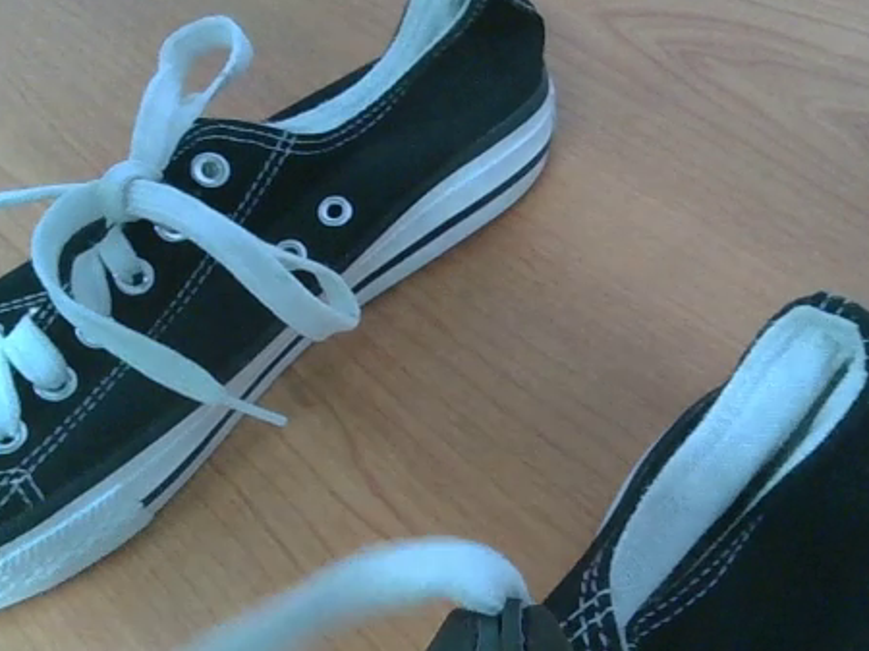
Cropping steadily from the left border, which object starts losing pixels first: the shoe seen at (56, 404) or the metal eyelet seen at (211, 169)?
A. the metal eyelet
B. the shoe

B.

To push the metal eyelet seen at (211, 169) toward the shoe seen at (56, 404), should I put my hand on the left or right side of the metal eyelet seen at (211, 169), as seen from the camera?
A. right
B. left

A.

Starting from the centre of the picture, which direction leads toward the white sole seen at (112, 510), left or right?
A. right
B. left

B.

